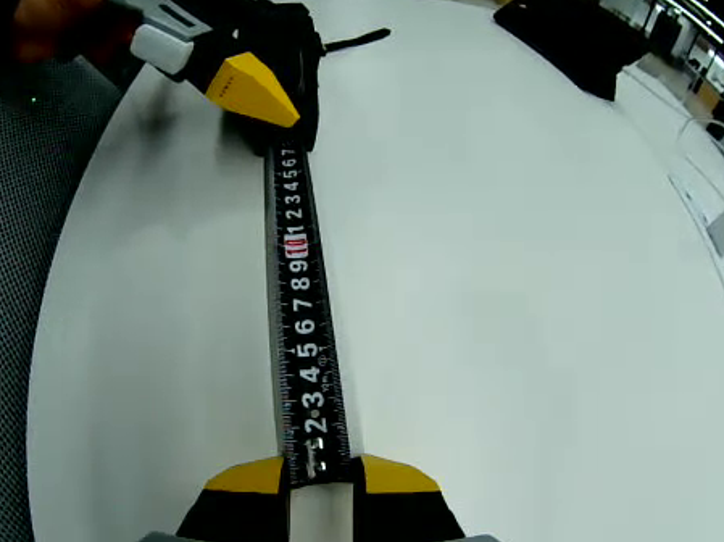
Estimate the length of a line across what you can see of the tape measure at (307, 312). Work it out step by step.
True span ≈ 2.2 cm
Endpoints: (271, 317), (328, 310)
Apparent span = √((328 − 271)² + (317 − 310)²) = 57 px
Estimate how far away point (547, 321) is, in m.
0.145
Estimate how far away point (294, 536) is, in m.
0.110
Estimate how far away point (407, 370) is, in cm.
13.9
